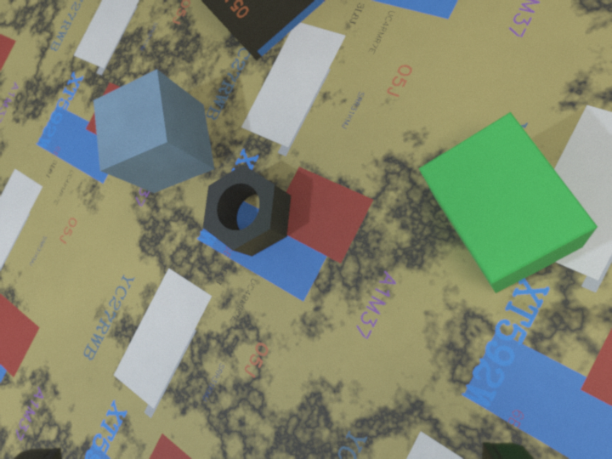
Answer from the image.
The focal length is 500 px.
- end effector lateral offset to the nut: left 34 millimetres
- end effector lateral offset to the block at (152, 133): left 71 millimetres
- end effector lateral offset to the surface at (417, 158): right 60 millimetres
- end effector lateral offset to the surface at (239, 66): left 33 millimetres
- end effector lateral offset to the block at (507, 203): right 79 millimetres
